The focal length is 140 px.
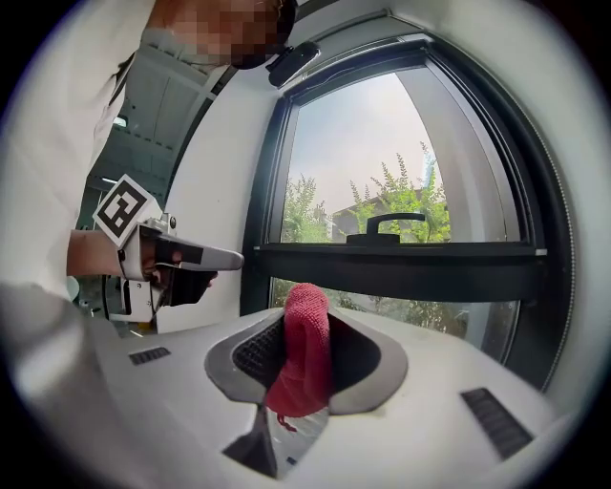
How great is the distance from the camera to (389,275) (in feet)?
0.786

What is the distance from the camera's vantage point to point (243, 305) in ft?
1.362

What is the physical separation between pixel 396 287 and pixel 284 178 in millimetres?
529

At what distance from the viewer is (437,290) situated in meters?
0.189

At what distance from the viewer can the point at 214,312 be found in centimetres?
33.4

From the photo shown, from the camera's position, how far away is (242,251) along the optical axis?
1.410ft

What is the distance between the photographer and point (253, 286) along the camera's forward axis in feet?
1.483

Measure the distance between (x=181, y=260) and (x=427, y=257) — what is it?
0.346 metres

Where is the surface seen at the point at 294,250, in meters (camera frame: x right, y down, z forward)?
(-0.034, 0.027, 0.357)

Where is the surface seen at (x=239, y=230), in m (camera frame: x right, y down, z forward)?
(-0.216, -0.029, 0.426)

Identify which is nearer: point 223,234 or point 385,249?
point 385,249

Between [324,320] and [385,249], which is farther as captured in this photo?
[385,249]

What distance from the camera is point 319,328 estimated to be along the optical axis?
7.5 cm

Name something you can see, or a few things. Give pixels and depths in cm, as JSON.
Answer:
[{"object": "cloth", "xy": [304, 353], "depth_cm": 7.8}]

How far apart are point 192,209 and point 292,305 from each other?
37.9 cm

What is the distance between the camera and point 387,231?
301 mm

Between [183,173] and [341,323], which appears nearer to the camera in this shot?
[341,323]

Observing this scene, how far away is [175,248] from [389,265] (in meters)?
0.314
